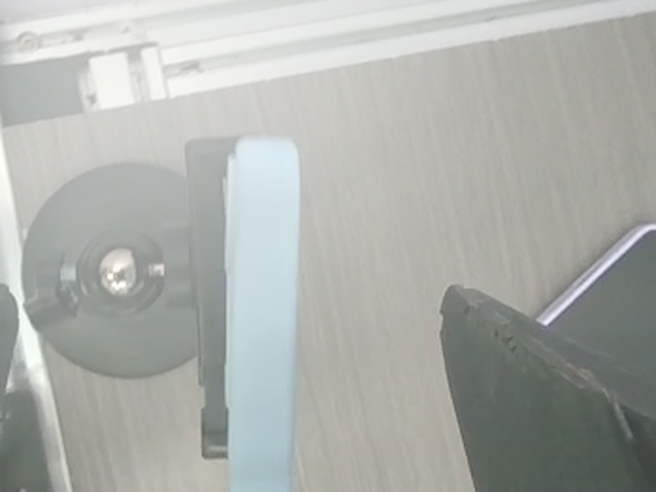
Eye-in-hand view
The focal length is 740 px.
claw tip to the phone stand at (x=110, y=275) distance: 9.2 inches.
